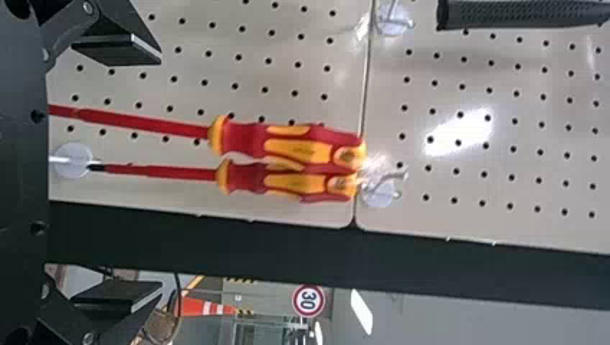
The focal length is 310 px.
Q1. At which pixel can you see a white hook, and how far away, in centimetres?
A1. 379,187, 30 cm

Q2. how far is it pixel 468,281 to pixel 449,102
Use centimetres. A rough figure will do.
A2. 19 cm

